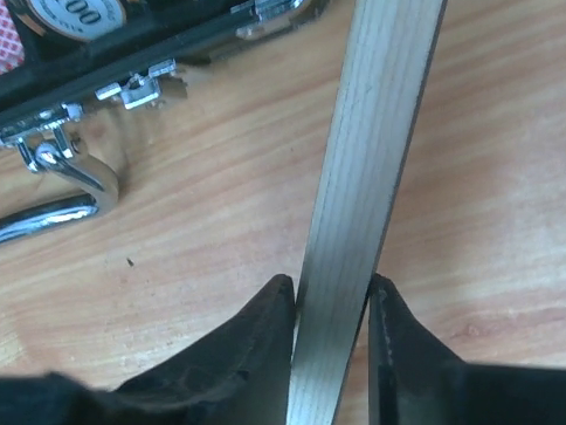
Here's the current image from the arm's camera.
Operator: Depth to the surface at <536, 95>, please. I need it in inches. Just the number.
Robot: 5.7
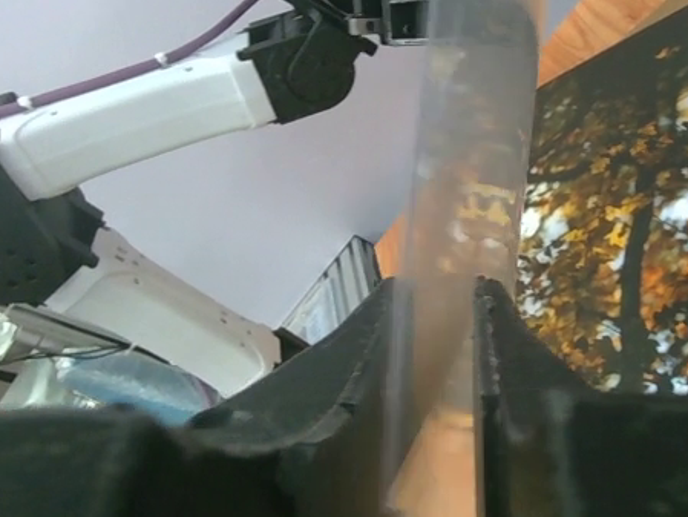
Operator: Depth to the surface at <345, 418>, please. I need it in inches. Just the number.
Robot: 3.3
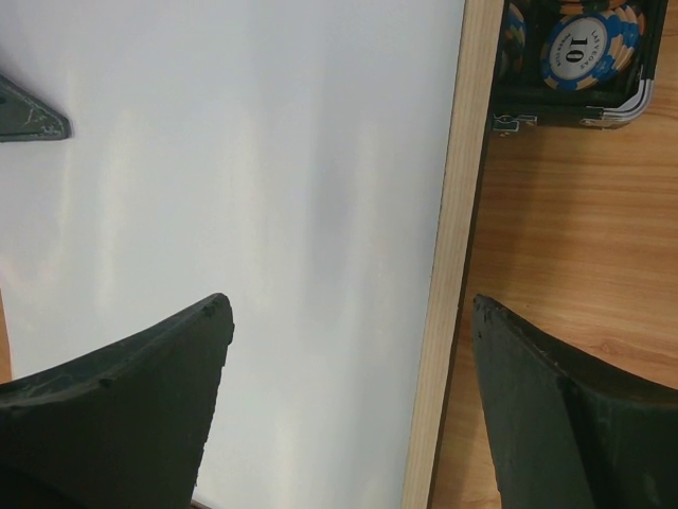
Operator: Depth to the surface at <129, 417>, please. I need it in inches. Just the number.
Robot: 3.5
